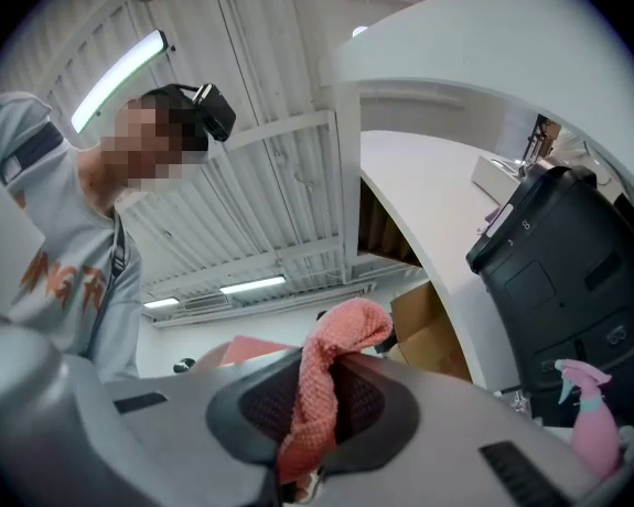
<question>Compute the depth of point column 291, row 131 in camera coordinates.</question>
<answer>approximately 147.4 centimetres</answer>
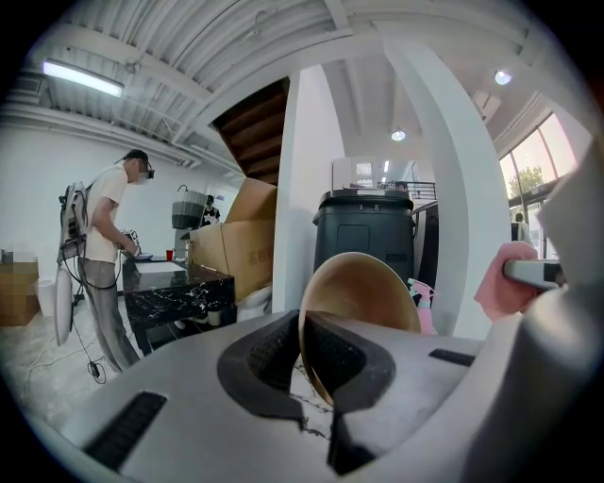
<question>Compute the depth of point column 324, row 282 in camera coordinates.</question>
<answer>approximately 12.0 centimetres</answer>
